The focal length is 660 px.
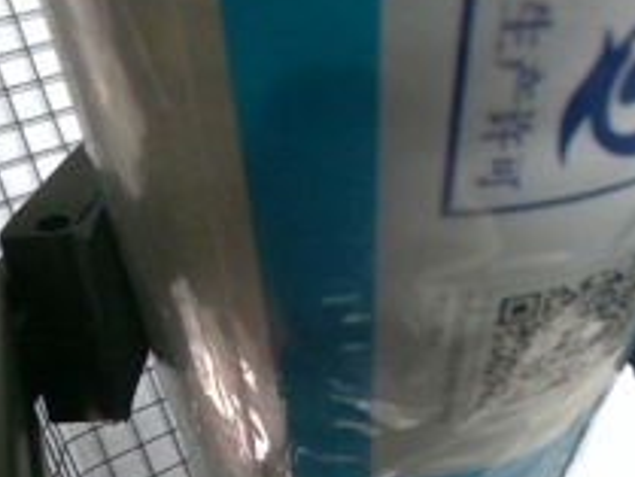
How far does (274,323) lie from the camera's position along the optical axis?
6.5 cm

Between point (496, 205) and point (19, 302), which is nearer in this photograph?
point (496, 205)

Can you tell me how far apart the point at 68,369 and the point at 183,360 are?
0.052ft

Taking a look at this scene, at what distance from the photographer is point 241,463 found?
81 millimetres

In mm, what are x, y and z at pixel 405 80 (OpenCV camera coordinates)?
(7, -12, 49)

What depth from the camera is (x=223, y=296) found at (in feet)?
0.217

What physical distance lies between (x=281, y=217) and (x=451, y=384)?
1.02 inches

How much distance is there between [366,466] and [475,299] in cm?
2.6

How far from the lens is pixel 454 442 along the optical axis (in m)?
0.073

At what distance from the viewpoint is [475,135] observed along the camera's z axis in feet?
0.168

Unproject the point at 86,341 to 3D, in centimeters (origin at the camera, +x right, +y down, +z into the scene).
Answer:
(-2.8, 1.2, 8.1)

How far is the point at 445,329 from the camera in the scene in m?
0.063

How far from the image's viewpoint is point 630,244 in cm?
6.3

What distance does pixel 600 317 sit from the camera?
0.224 feet

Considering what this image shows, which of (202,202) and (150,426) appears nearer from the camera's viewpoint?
(202,202)

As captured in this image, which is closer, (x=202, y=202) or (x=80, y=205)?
(x=202, y=202)
